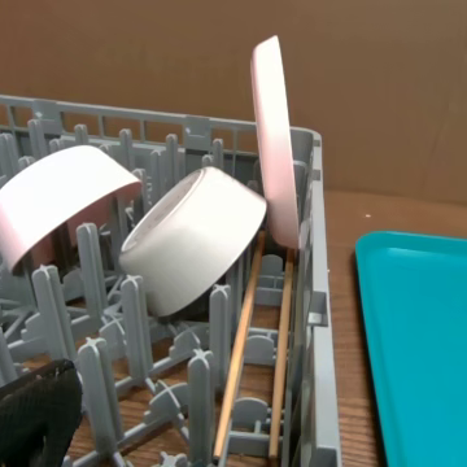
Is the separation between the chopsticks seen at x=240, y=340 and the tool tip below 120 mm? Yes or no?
no
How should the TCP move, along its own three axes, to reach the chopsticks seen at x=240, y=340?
left by 31 mm, then down by 130 mm, then forward by 168 mm
